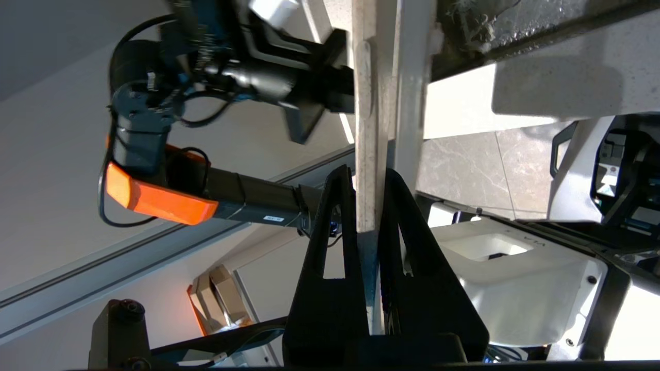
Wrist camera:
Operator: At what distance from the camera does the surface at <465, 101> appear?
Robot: 57.9 cm
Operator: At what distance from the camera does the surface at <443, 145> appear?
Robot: 174.6 cm
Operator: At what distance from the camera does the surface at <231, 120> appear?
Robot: 76.0 cm
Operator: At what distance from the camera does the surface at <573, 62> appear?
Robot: 42.3 cm
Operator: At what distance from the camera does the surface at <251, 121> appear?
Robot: 77.3 cm
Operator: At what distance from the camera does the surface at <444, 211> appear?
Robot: 55.1 cm
